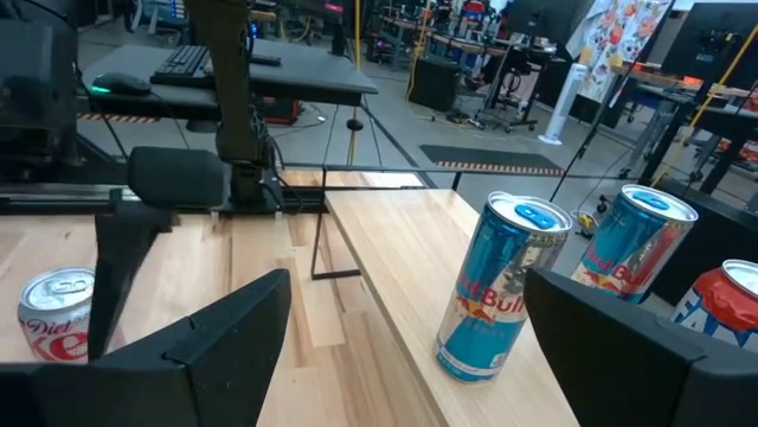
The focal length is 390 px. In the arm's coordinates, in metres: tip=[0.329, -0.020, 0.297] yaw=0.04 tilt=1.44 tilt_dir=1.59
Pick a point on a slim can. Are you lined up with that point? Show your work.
Slim can: at (525, 224)
Going straight down, the gripper lands: below the picture
Offset right in the picture: about 0.081 m
Offset up in the picture: about 0.106 m
Picture right, in the arm's axes = (cos(yaw), sin(yaw)) = (cos(0.04), sin(0.04)) = (0.999, 0.040)
Picture up, in the arm's axes = (-sin(yaw), cos(yaw)) = (-0.040, 0.999)
Move = offset right * picture right + offset up * picture up = 0.081 * (0.999, 0.040) + 0.106 * (-0.040, 0.999) = (0.077, 0.109) m
New position = tip + move = (0.329, -0.020) + (0.077, 0.109) = (0.406, 0.089) m
Distance to move = sqrt(0.077^2 + 0.109^2) = 0.133 m
Lined up (within 0.02 m)? 0.133 >= 0.02, so no
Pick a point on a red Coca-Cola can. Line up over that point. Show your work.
Red Coca-Cola can: at (56, 295)
Going straight down, the gripper lands: below the picture
Offset right in the picture: about -0.246 m
Offset up in the picture: about 0.159 m
Picture right, in the arm's axes = (cos(yaw), sin(yaw)) = (cos(0.04), sin(0.04)) = (0.999, 0.040)
Picture up, in the arm's axes = (-sin(yaw), cos(yaw)) = (-0.040, 0.999)
Move = offset right * picture right + offset up * picture up = -0.246 * (0.999, 0.040) + 0.159 * (-0.040, 0.999) = (-0.252, 0.149) m
New position = tip + move = (0.329, -0.020) + (-0.252, 0.149) = (0.077, 0.129) m
Distance to move = sqrt((-0.252)^2 + 0.149^2) = 0.293 m
Already lined up (within 0.02 m)? 0.293 >= 0.02, so no
